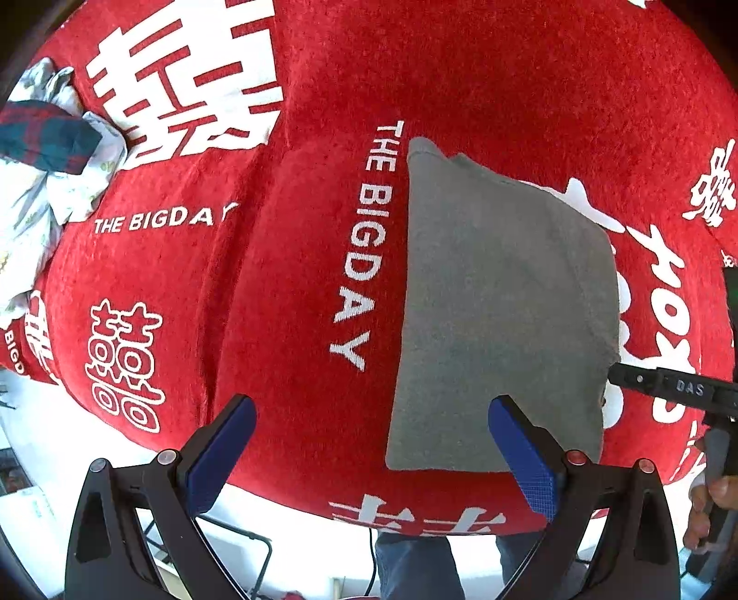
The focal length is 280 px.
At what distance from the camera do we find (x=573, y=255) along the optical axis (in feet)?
0.744

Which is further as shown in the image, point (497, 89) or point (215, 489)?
point (497, 89)

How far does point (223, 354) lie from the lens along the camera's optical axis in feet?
0.960

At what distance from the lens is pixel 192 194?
31.1cm

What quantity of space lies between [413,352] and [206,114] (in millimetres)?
479

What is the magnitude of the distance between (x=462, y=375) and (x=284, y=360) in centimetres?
16.9

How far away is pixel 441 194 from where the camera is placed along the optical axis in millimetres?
239

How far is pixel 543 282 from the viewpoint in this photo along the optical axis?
21.8 cm

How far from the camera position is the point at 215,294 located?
29.4 centimetres

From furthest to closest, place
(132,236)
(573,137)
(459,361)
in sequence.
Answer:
(132,236) > (573,137) > (459,361)

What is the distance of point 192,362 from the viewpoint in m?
0.280

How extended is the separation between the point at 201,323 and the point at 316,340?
14.2 cm

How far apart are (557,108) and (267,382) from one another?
18.13 inches

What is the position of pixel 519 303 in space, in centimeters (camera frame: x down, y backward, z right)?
(-0.9, -21.3, 12.3)

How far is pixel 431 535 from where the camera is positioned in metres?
0.271

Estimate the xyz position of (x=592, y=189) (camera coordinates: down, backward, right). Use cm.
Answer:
(-18.0, -28.4, 31.6)

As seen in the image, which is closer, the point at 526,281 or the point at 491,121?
the point at 526,281

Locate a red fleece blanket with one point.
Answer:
(461, 69)
